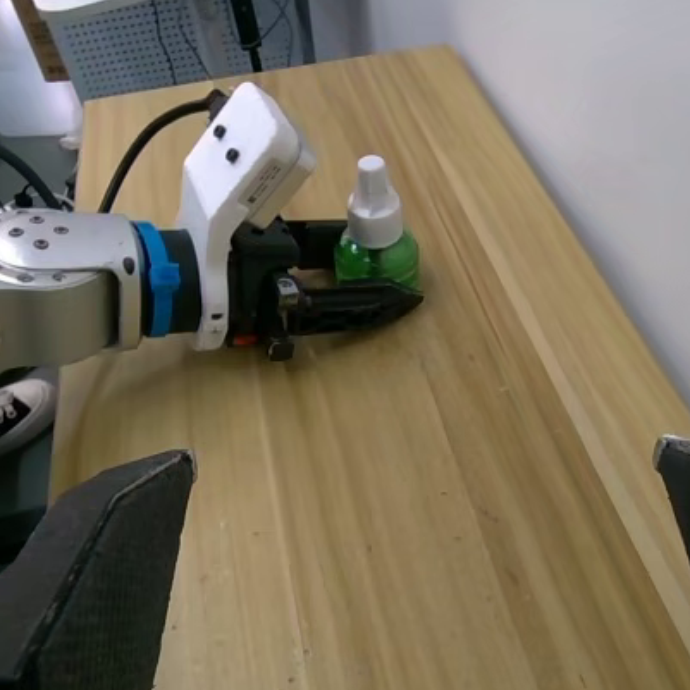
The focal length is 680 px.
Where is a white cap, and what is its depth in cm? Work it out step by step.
Location: (377, 226)
Endpoints: (375, 155), (375, 248)
Size in the image = 248 - 155 = 93 px
True size ≈ 4.5 cm
Depth = focal length · true size / size in the image = 680 · 4.5 / 93 = 32.9 cm
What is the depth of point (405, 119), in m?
0.49
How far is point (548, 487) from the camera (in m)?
0.30
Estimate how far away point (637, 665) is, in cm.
25.3
